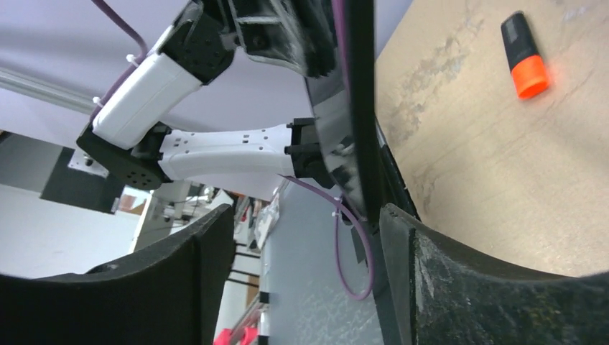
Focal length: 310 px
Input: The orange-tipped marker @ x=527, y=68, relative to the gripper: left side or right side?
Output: Right.
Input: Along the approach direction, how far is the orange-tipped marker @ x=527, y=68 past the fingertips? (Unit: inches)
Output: 7.1 inches.
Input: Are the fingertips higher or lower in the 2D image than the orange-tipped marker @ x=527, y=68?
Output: Lower.
